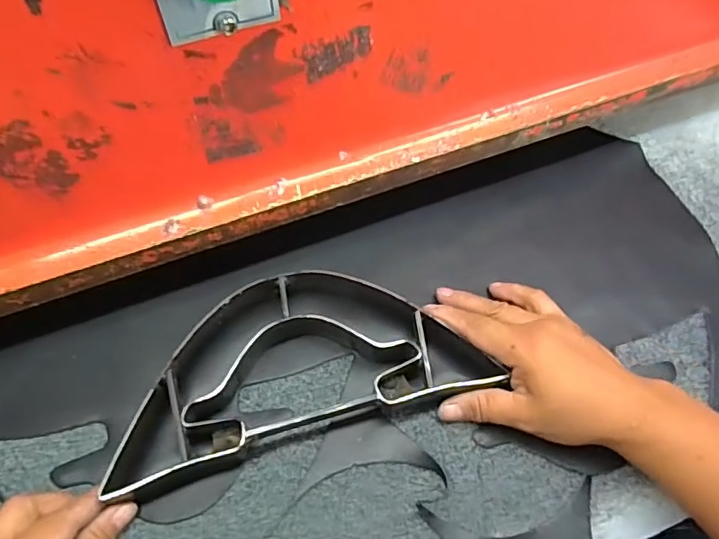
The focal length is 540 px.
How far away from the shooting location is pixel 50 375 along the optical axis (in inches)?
15.50

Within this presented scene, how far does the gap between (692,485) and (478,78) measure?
0.30 meters

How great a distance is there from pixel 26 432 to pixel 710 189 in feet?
1.92

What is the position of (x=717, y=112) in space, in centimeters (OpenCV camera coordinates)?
(35.4, -15.6, 53.7)

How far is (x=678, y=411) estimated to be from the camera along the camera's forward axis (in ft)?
1.09

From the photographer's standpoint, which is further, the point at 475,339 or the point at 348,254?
the point at 348,254

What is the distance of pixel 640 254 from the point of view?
1.519 ft

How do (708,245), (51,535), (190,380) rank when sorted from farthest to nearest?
(708,245) → (190,380) → (51,535)

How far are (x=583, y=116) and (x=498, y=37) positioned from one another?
0.12 m

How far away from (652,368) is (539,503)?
0.442 ft

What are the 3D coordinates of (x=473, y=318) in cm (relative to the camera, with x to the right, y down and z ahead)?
(7.8, 3.4, 37.1)

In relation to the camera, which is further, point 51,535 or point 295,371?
point 295,371

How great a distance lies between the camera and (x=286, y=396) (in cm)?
38.9

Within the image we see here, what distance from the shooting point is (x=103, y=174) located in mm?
335

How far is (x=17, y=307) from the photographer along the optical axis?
1.198 feet

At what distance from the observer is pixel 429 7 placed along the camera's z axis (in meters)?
0.33

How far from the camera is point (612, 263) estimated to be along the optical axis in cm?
45.9

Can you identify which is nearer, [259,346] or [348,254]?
[259,346]

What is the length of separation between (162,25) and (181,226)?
0.464 feet

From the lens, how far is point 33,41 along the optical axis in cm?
25.7

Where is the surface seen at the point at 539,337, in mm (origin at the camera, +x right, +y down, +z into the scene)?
(116, 44, 349)

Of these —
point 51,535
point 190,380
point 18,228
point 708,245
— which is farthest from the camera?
point 708,245

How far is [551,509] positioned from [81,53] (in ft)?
1.25
